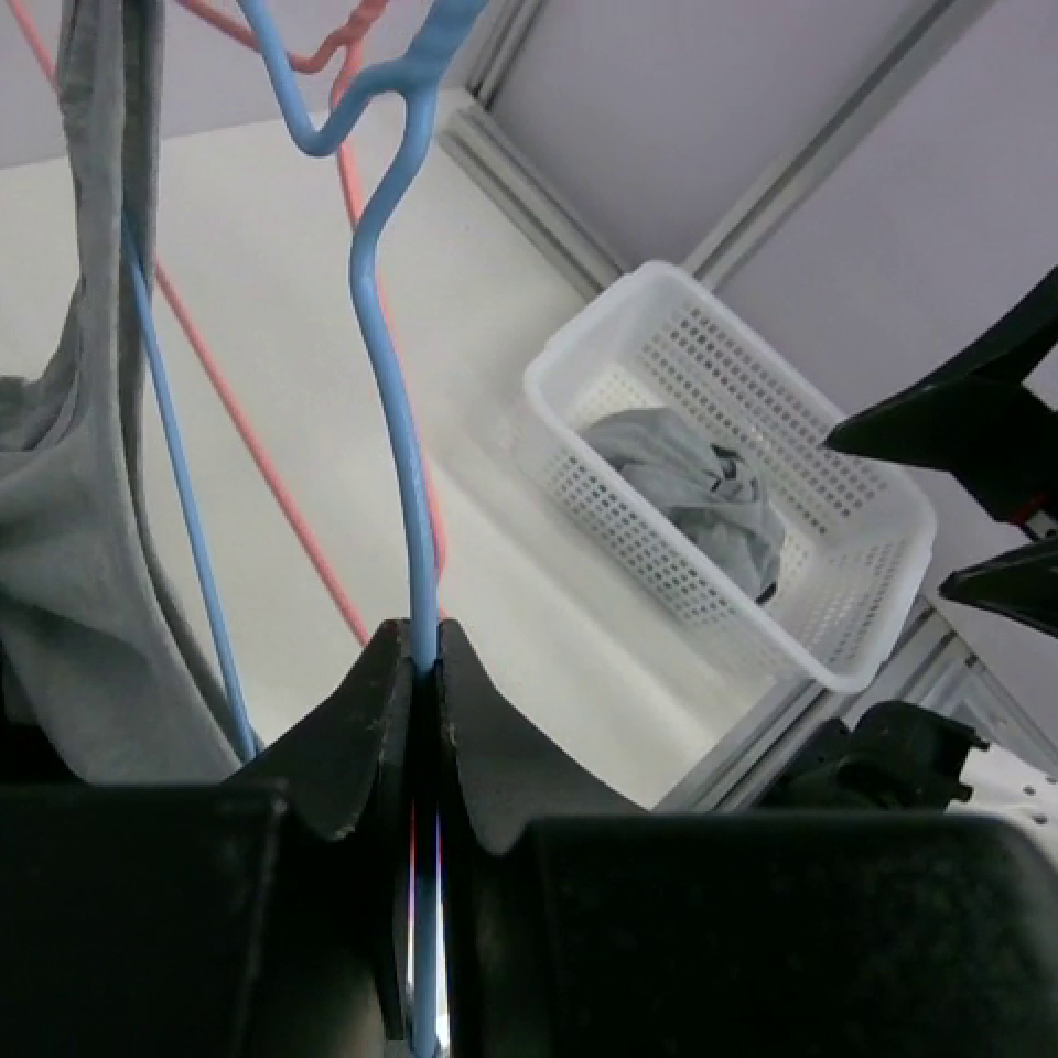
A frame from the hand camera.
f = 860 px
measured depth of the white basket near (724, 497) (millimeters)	689
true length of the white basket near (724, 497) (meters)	0.36
